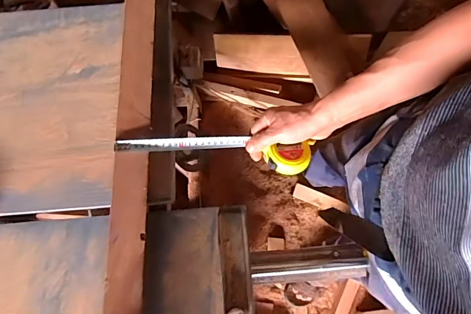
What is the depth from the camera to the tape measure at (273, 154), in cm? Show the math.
Edges: (114, 144), (311, 159)
Real size parallel to the image plane ≈ 30.4 cm
Apparent size = √((311 − 114)² + (159 − 144)²) = 198 px
Focal length ≈ 360 px
Distance = focal length × real size ÷ apparent size = 360 × 30.4 ÷ 198 = 55.3 cm
